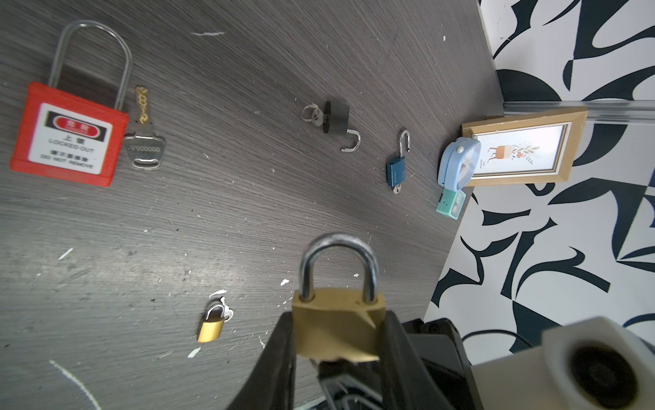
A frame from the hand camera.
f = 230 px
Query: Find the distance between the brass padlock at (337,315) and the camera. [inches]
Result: Roughly 3.3 in.
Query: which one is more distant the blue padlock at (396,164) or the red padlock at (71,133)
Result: The blue padlock.
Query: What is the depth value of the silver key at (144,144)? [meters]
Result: Roughly 0.163 m.
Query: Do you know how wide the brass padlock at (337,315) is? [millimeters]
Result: Roughly 35 mm.
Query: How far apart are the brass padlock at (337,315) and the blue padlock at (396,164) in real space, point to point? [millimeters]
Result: Roughly 297 mm.
